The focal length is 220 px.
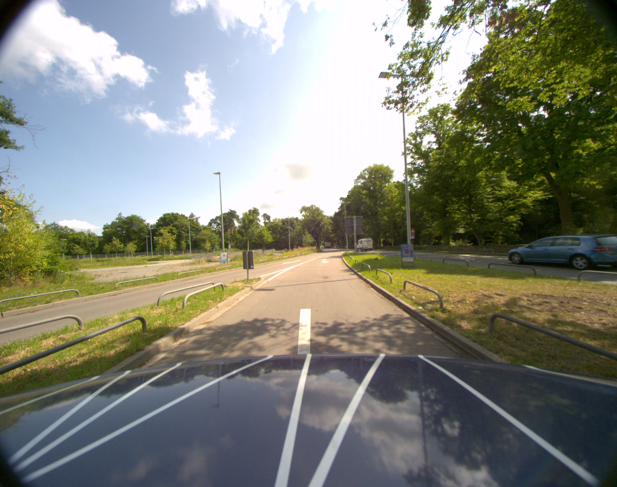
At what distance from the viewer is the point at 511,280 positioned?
719 centimetres

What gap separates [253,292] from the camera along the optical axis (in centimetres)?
779

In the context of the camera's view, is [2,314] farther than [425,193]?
No

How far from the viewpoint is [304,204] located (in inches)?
3142

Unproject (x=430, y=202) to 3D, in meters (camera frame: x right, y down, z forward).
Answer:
(15.91, -5.70, 28.41)

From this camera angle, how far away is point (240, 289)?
25.3 feet

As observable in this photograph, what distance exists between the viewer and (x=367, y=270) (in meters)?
11.9

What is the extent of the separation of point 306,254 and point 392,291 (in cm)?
3197

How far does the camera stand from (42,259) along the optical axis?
36.2 ft

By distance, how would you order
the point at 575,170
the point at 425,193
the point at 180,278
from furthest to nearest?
the point at 425,193 > the point at 575,170 > the point at 180,278

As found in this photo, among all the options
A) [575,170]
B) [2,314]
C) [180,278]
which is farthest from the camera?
[575,170]

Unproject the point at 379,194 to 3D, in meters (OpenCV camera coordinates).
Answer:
(16.98, -12.49, 52.51)

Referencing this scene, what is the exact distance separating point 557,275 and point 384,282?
23.6ft

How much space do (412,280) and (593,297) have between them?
4170 millimetres

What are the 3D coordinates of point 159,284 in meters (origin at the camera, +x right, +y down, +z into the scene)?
(-7.38, 1.92, 10.62)

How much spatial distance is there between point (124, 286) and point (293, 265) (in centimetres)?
1111

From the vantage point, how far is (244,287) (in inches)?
314

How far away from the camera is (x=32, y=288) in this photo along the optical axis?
10286mm

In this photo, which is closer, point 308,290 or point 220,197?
point 308,290

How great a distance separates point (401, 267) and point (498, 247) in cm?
1678

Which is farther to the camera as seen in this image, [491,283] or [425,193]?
[425,193]

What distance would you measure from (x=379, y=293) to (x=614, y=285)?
24.5 feet

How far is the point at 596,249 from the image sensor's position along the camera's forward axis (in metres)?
8.43
